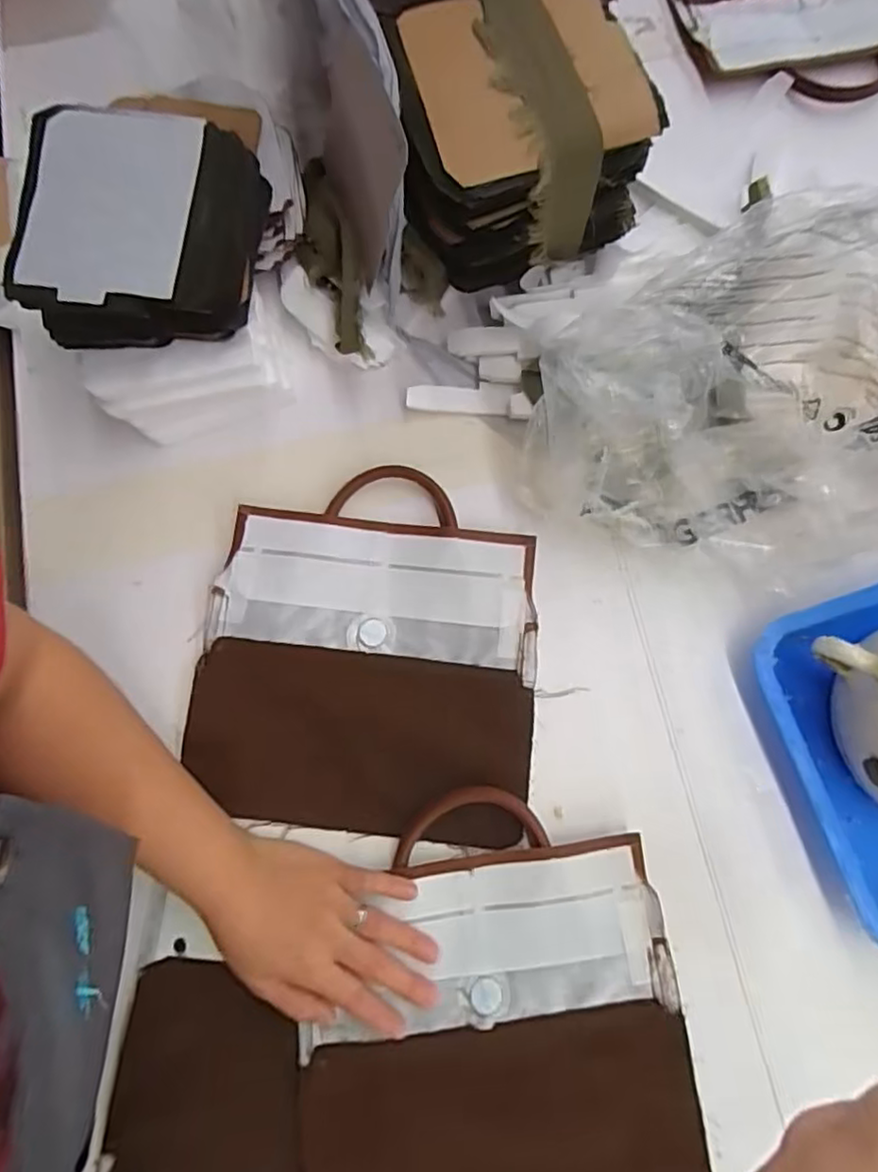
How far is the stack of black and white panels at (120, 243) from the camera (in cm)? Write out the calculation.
Endpoints: (15, 222), (268, 221)
Real size ≈ 17.8 cm
Apparent size = √((268 − 15)² + (222 − 221)²) = 253 px
Focal length ≈ 630 px
Distance = focal length × real size ÷ apparent size = 630 × 17.8 ÷ 253 = 44.3 cm
